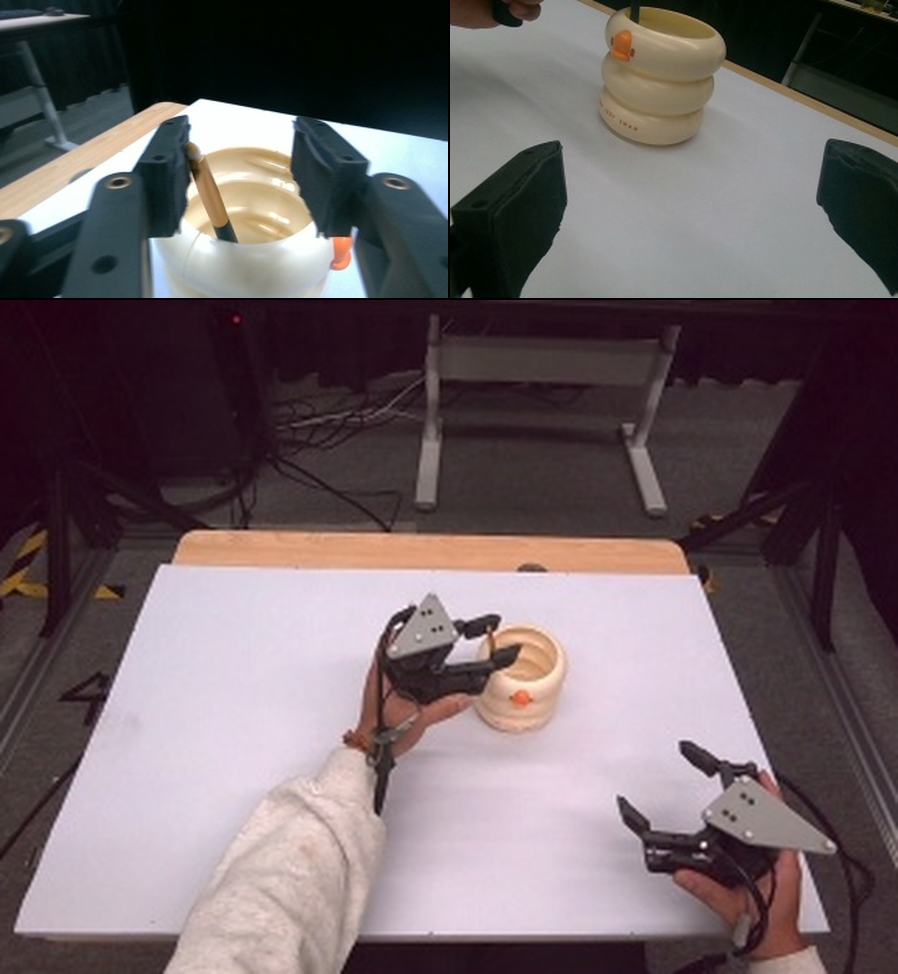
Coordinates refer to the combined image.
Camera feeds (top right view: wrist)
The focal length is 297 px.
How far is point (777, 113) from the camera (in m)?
0.387
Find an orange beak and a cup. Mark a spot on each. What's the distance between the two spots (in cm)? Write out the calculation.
Orange beak: pixel (621, 47), depth: about 21.8 cm
Cup: pixel (656, 74), depth: about 22.4 cm
Difference across the image: about 3.2 cm
Depth difference = 22.4 - 21.8 = 0.6 cm
Distance = sqrt(difference across the image^2 + depth difference^2) = sqrt(3.2^2 + 0.6^2) = 3.3 cm
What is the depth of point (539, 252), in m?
0.076
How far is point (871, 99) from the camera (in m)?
1.529
